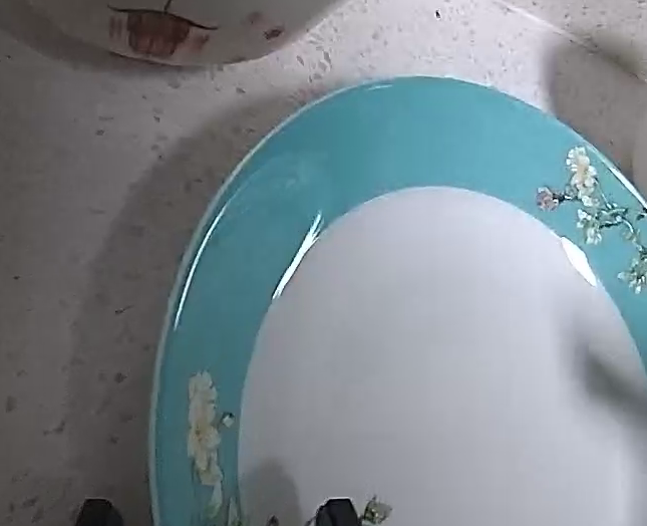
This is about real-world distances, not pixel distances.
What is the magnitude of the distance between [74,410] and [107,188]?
0.065 meters

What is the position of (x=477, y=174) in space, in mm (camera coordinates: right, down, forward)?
(57, -33, 222)

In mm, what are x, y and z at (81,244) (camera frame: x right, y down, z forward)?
(-66, -6, 163)

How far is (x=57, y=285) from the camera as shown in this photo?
15.5 cm

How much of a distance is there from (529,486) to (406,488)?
53 millimetres

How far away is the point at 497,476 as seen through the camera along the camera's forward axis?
19.3 centimetres

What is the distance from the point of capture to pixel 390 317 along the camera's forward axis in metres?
0.194

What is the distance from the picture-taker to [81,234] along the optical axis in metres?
0.164

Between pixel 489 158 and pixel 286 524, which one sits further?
pixel 489 158

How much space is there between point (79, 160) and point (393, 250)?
10.2 centimetres

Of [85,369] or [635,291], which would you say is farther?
[635,291]

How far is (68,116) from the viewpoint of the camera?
0.176 m

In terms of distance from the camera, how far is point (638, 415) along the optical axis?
23.6 centimetres

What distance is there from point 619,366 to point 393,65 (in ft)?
0.503

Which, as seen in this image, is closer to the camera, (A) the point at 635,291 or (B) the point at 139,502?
(B) the point at 139,502

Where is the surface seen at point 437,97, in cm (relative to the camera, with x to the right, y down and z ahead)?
(3.7, -5.3, 19.3)

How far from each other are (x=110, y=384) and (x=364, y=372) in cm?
7.4

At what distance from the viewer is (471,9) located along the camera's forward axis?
11.26 inches

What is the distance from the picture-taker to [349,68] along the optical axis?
0.233 m

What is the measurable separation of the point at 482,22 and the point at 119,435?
0.827ft

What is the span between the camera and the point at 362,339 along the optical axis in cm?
18.6
